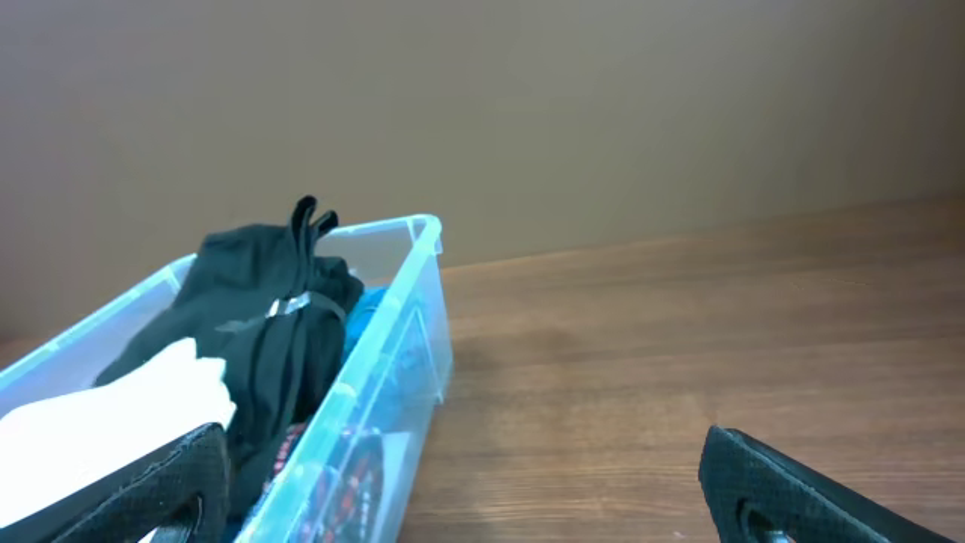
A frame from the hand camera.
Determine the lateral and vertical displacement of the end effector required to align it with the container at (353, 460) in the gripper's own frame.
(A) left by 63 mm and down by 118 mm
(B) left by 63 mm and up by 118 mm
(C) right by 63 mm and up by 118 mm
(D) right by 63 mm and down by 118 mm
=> A
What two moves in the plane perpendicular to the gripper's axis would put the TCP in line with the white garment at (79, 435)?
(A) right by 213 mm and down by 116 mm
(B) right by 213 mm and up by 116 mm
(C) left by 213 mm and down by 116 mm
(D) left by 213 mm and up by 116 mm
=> C
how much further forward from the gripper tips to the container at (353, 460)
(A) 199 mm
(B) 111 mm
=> B
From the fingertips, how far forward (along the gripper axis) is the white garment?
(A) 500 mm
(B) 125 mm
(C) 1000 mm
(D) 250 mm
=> B
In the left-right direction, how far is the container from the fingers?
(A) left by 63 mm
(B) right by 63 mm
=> A
